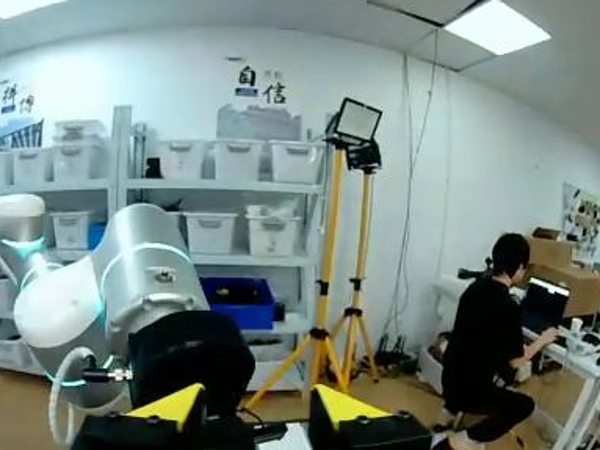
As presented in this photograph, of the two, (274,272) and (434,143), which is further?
(434,143)

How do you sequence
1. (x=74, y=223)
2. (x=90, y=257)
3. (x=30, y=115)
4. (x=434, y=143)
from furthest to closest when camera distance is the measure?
(x=434, y=143)
(x=30, y=115)
(x=74, y=223)
(x=90, y=257)

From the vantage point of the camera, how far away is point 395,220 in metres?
2.568

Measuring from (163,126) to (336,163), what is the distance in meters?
1.249

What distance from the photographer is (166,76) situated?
2103 millimetres

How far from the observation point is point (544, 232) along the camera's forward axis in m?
2.898

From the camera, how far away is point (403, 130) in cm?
253.3

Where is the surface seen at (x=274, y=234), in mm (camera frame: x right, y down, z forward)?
(-138, 51, 1827)

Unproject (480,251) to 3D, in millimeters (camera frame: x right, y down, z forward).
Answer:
(1739, 197, 2844)

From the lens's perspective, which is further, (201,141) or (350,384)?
(350,384)

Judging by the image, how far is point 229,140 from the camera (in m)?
1.765

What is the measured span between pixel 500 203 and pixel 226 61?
9.014 feet

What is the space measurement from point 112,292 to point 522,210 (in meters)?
3.713

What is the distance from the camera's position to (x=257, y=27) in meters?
2.211

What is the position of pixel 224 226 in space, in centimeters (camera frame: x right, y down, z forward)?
(-40.9, 0.5, 177.8)

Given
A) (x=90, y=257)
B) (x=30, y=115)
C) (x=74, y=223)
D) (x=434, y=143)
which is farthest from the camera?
(x=434, y=143)

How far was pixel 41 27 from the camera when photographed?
157.1cm

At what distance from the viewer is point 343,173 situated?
7.952ft

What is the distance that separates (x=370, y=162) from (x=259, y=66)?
109.5 centimetres

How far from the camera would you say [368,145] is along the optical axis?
190.3cm

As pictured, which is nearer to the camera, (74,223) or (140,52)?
(74,223)

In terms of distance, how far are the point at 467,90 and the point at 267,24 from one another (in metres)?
1.886

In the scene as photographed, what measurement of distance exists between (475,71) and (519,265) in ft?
6.698
